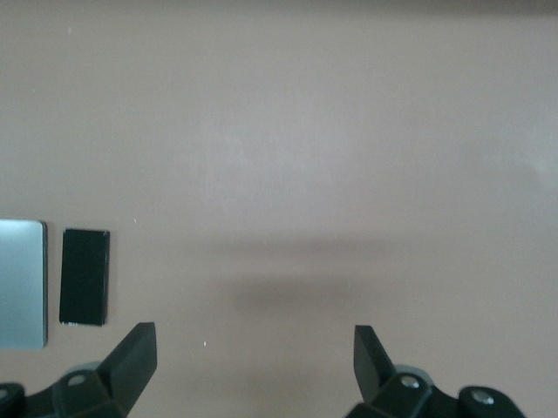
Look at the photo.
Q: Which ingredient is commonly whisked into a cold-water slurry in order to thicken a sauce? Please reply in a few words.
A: Cornstarch, also called cornflour.
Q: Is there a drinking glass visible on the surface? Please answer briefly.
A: No, there is not.
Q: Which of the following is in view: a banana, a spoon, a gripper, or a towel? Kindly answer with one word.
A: Gripper
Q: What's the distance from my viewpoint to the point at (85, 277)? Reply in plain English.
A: 54.3 cm.
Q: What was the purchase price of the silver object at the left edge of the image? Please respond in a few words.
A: The photo cannot show that.
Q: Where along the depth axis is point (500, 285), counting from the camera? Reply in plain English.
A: That's 55.9 cm.
